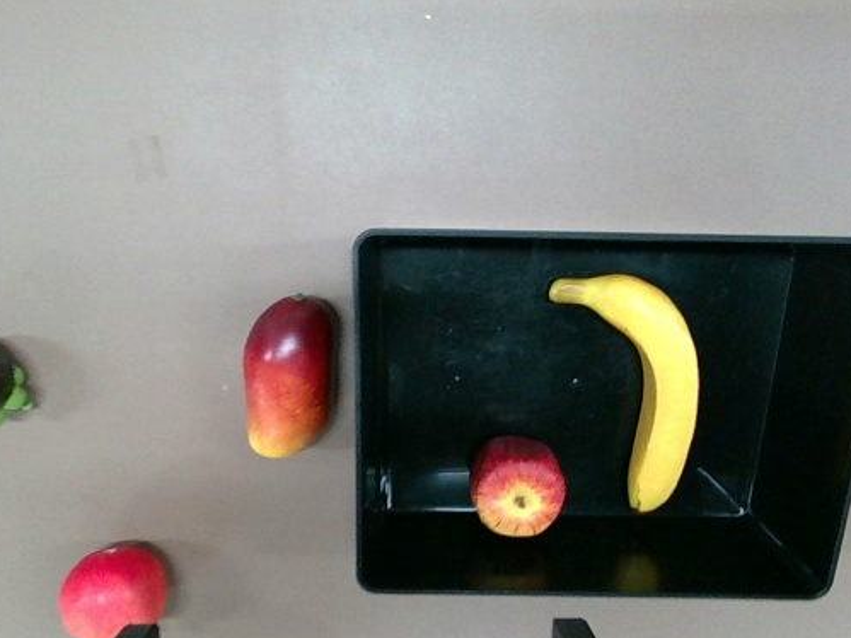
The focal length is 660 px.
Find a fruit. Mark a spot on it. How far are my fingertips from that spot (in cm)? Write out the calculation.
Where the fingertips would meet: pixel (361, 636), depth ≈ 16.4 cm
Fruit: pixel (517, 476), depth ≈ 46.0 cm
Forward = object depth - fingertip depth = 46.0 - 16.4 = 29.6 cm
Right of the fingertips ≈ 9.0 cm
Down from the fingertips ≈ 0.1 cm
Straight-line distance = √(forward² + right² + down²) = √(29.6² + 9.0² + 0.1²) = 30.9 cm
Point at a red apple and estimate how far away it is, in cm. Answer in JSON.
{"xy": [118, 587], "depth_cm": 49.9}
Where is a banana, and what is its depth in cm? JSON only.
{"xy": [630, 302], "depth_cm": 44.9}
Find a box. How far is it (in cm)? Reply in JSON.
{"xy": [468, 353], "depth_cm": 49.8}
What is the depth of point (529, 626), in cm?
57.2
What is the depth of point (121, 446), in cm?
52.5
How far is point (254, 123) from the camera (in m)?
0.452
